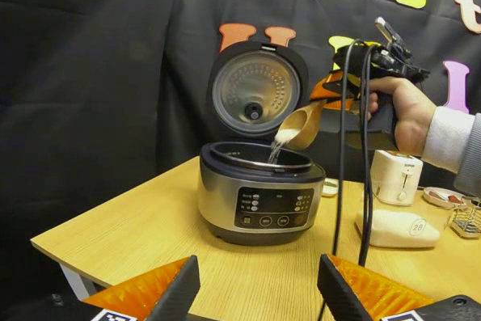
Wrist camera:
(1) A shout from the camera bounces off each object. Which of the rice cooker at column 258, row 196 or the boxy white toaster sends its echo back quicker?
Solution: the rice cooker
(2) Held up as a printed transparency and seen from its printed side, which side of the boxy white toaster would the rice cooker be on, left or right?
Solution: left
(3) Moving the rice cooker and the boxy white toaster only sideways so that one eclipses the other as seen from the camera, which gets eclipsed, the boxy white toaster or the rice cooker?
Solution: the boxy white toaster
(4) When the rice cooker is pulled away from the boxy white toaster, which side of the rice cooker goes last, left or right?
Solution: right
